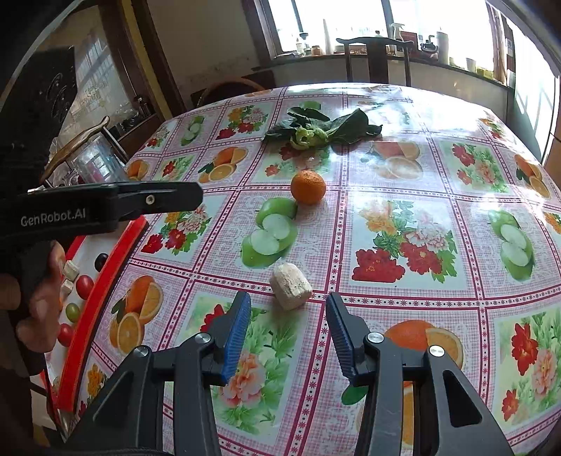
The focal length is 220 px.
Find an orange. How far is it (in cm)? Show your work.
Location: (308, 187)
Edge pixels: (290, 183), (325, 192)
Apparent span = sqrt((325 - 290)**2 + (192 - 183)**2) = 36 px
Real span ~ 3.4 cm
Distance from the camera = focal length * real span / apparent span = 220 * 3.4 / 36 = 20.8 cm
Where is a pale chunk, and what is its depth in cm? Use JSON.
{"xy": [290, 286], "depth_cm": 13.6}
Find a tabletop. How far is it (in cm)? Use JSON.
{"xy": [403, 182], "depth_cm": 20.4}
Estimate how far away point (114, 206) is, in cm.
6.6
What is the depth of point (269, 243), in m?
0.193
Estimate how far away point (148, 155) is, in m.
0.387
